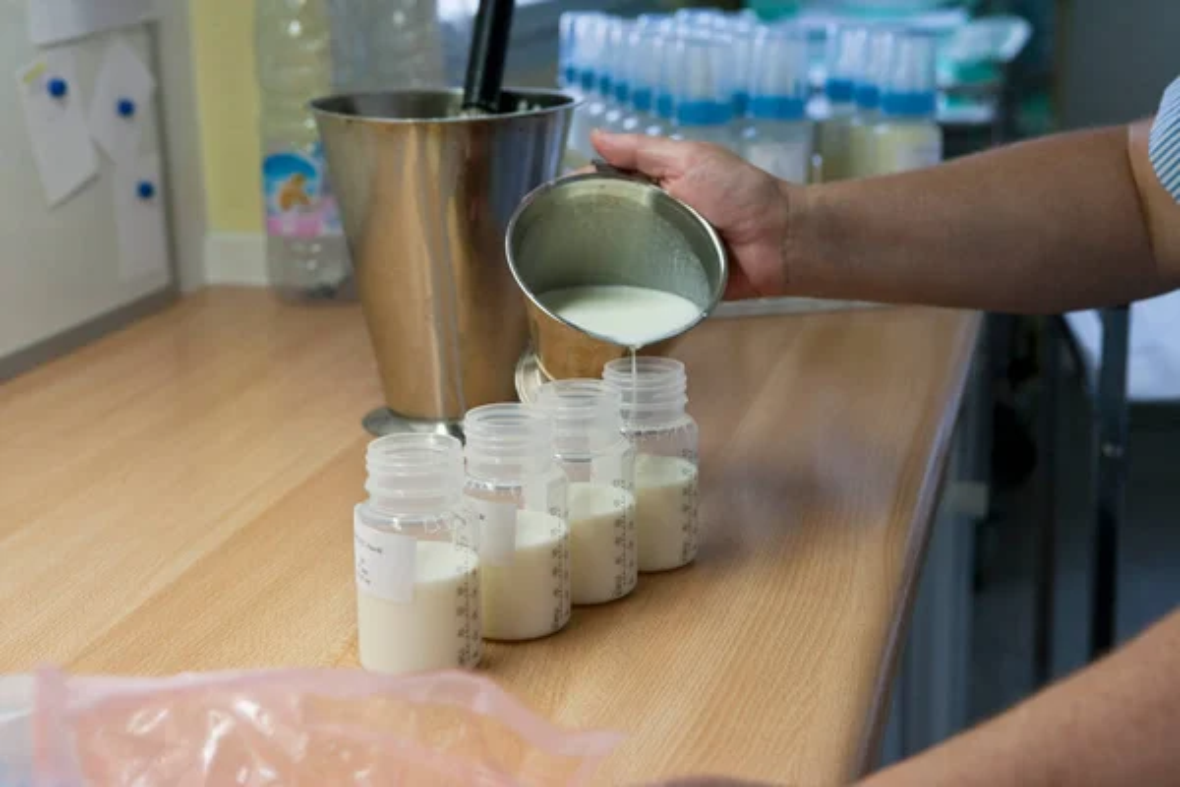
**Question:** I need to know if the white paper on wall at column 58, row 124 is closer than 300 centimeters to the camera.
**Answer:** Yes

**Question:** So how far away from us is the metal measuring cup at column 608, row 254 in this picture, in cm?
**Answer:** 140

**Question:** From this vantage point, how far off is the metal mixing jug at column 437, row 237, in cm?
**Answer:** 145

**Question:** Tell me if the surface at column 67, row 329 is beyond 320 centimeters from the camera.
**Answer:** No

